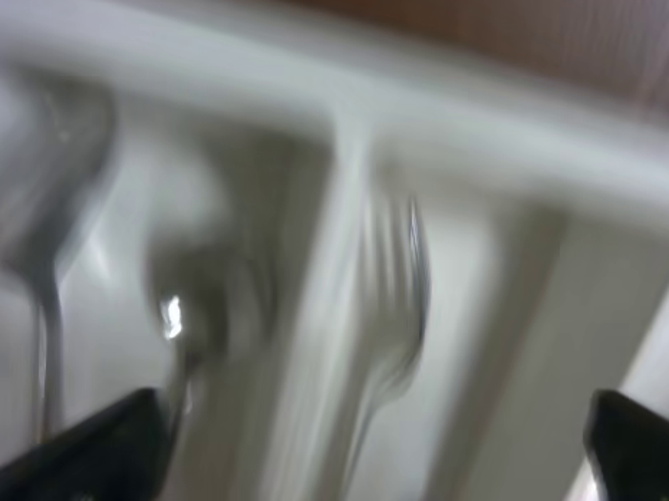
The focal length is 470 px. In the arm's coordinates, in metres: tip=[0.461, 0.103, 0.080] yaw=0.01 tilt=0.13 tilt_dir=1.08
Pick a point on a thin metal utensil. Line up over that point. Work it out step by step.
Thin metal utensil: pixel (396, 266)
Spot straight below the gripper: (359, 263)
Gap right in the image: about 0.014 m
Gap up in the image: about -0.001 m
Image right, in the arm's axes = (cos(yaw), sin(yaw)) = (cos(0.01), sin(0.01)) = (1.000, 0.010)
Image up, in the arm's axes = (-sin(yaw), cos(yaw)) = (-0.010, 1.000)
Move = gap right * image right + gap up * image up = 0.014 * (1.000, 0.010) + (-0.001) * (-0.010, 1.000) = (0.014, -0.001) m
Target = tip + move = (0.461, 0.103) + (0.014, -0.001) = (0.475, 0.102) m
Distance to move = sqrt(0.014^2 + (-0.001)^2) = 0.014 m
Already lined up (within 0.02 m)? 0.014 < 0.02, so yes
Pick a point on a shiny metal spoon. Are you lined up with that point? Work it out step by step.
Shiny metal spoon: pixel (36, 185)
Spot straight below the gripper: (359, 263)
Gap right in the image: about -0.106 m
Gap up in the image: about 0.033 m
Image right, in the arm's axes = (cos(yaw), sin(yaw)) = (cos(0.01), sin(0.01)) = (1.000, 0.010)
Image up, in the arm's axes = (-sin(yaw), cos(yaw)) = (-0.010, 1.000)
Move = gap right * image right + gap up * image up = -0.106 * (1.000, 0.010) + 0.033 * (-0.010, 1.000) = (-0.106, 0.032) m
Target = tip + move = (0.461, 0.103) + (-0.106, 0.032) = (0.355, 0.135) m
Distance to move = sqrt((-0.106)^2 + 0.032^2) = 0.111 m
Lined up (within 0.02 m)? 0.111 >= 0.02, so no
